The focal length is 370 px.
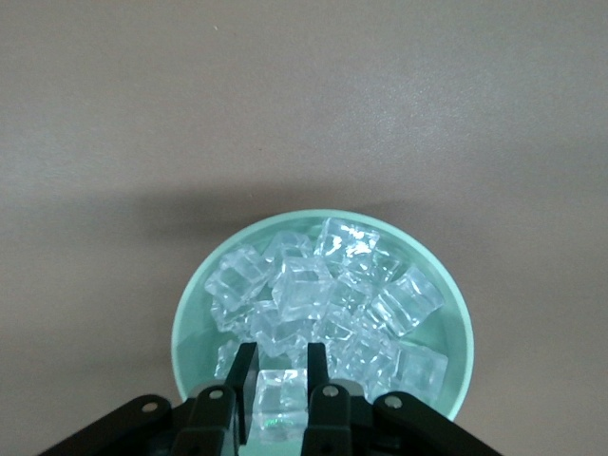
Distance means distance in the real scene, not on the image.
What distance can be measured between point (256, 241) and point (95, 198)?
4.32 inches

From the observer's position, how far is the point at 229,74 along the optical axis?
194 millimetres

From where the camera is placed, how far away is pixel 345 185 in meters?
0.20

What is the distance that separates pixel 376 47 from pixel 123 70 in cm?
13.5

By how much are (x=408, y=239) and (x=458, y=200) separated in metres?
0.07

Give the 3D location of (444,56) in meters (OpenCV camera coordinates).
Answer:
(0.072, -0.090, 0.189)

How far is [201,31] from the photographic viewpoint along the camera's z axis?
19.1cm

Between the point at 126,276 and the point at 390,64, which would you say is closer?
the point at 390,64

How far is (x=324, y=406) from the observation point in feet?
0.36

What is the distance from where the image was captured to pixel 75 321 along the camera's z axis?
8.75 inches

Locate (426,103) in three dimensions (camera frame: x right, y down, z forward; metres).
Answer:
(0.063, -0.067, 0.194)

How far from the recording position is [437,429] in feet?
0.32

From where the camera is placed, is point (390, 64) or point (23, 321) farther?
point (23, 321)

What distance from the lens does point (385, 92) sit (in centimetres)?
19.3

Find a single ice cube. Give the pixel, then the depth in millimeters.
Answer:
[277, 405], 137 millimeters

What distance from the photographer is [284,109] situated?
19.7 centimetres

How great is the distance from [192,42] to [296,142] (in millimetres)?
76

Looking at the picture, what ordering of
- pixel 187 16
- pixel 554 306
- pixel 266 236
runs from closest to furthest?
pixel 266 236 → pixel 187 16 → pixel 554 306
